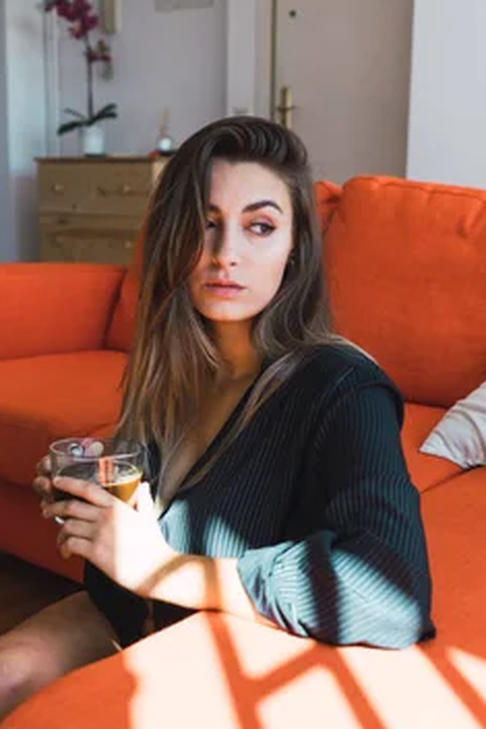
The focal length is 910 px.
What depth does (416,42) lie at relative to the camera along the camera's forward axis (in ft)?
10.6

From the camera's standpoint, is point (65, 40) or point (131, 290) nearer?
point (131, 290)

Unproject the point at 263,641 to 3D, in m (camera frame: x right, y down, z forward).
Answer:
(0.02, 0.25, 0.81)

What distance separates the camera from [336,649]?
80 centimetres

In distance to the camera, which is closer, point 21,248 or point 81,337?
point 81,337

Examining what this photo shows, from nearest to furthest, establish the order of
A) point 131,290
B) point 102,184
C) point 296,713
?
point 296,713
point 131,290
point 102,184

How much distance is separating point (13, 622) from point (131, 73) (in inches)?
130

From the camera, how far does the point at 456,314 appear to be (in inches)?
65.8

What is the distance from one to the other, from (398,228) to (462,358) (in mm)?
303

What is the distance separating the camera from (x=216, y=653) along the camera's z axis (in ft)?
2.60

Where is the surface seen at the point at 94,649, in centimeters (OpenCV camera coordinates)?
(-16, 31, 99)

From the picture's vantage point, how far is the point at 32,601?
184 cm

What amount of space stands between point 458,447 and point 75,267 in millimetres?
1173

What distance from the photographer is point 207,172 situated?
3.18 ft

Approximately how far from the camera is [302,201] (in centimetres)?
102

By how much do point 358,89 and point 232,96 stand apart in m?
0.61

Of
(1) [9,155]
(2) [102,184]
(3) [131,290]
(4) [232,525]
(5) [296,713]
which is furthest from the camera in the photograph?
(1) [9,155]

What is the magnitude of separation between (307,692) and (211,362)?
0.43 meters

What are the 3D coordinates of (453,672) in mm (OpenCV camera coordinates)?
(184, 269, 784)

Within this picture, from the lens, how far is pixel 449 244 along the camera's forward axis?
1.71m

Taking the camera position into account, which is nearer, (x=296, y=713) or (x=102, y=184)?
(x=296, y=713)

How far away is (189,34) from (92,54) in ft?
1.85

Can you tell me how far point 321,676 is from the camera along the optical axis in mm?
756
